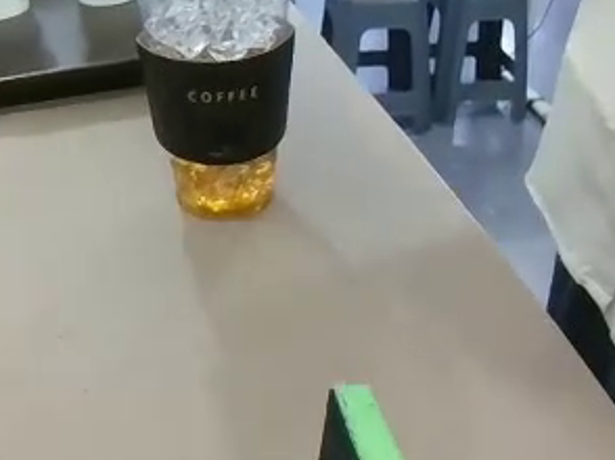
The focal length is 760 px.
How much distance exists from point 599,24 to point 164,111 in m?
0.240

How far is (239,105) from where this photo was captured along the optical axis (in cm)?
36.5

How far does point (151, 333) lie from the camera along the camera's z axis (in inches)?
13.40

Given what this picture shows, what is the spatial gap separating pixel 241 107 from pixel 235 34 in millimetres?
38

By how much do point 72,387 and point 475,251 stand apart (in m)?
0.213

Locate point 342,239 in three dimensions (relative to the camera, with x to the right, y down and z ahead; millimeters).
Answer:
(18, 5, 401)

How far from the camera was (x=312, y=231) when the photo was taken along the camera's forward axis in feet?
1.328

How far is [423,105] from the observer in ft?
7.292

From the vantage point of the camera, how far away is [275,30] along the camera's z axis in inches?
14.07

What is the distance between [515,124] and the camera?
2.258m

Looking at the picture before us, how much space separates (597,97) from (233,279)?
8.48 inches

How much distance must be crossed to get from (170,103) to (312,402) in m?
0.163

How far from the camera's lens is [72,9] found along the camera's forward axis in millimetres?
671

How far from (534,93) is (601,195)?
6.971 feet

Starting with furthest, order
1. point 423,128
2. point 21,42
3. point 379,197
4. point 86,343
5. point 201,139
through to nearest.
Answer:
point 423,128
point 21,42
point 379,197
point 201,139
point 86,343

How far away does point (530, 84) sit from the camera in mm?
2475

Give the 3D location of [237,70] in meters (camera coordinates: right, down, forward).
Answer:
(-0.032, -0.075, 0.351)

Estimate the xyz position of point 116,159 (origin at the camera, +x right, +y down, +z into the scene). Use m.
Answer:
(-0.119, -0.043, 0.463)

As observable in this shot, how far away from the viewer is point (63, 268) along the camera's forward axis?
0.374 metres

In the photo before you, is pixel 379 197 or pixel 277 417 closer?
pixel 277 417

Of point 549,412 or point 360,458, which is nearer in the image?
point 360,458

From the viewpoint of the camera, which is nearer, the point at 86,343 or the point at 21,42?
the point at 86,343

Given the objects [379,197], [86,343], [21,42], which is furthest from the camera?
[21,42]
